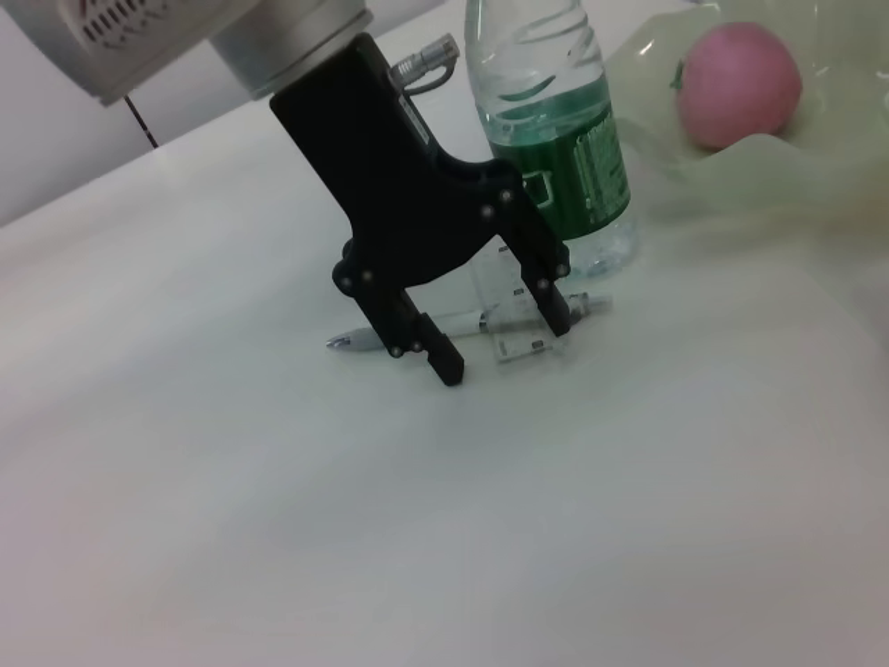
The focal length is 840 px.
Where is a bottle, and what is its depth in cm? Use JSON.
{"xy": [538, 82], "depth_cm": 36.3}
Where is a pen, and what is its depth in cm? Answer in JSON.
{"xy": [474, 323], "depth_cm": 41.6}
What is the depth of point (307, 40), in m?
0.277
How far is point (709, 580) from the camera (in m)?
0.280
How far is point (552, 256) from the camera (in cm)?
35.3
